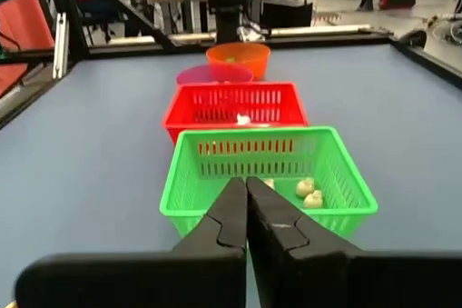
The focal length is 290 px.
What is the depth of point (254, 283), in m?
0.217
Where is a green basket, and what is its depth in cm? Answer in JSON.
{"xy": [287, 154], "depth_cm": 29.5}
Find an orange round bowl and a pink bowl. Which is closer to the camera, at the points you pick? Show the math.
Orange round bowl: at (239, 49), depth ≈ 58.0 cm
Pink bowl: at (231, 73), depth ≈ 48.5 cm
Compare the depths: 48.5 < 58.0
Answer: pink bowl
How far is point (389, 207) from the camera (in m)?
0.268
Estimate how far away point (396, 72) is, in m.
0.525
